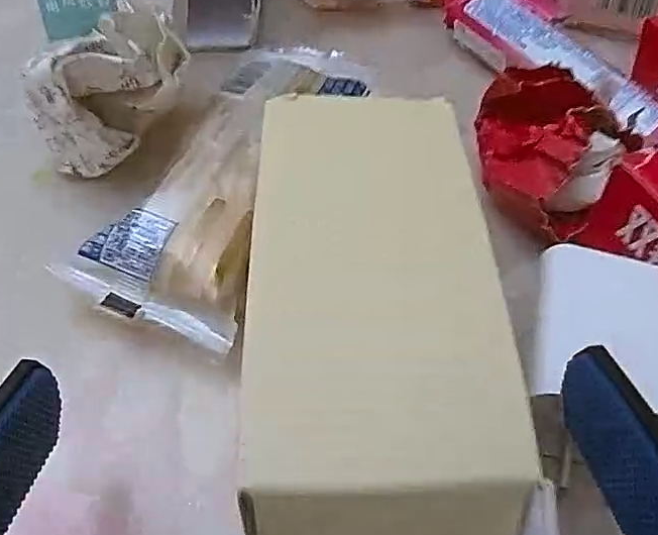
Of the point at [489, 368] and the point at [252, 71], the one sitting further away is the point at [252, 71].
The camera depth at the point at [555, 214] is 170 mm.
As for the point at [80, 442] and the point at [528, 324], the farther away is the point at [528, 324].
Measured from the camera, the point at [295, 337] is 99 mm away.
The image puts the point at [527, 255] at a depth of 175 mm.
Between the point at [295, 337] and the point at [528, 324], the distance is 84 mm.
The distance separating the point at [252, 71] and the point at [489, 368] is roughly 147 mm.
